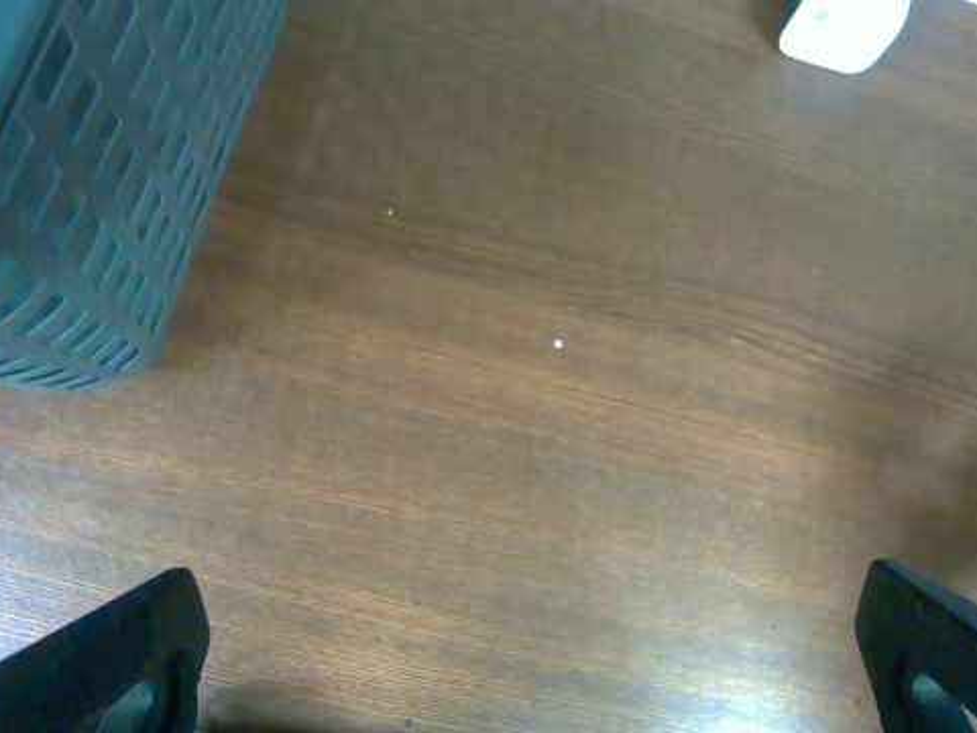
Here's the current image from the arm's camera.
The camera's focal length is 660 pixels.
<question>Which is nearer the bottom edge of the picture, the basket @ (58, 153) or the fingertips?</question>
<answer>the fingertips</answer>
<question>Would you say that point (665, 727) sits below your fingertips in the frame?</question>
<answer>yes</answer>
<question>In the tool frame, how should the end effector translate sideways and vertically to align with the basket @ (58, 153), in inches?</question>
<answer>left: 7.0, up: 1.5</answer>
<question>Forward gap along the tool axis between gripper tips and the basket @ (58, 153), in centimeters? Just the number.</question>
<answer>18.1</answer>
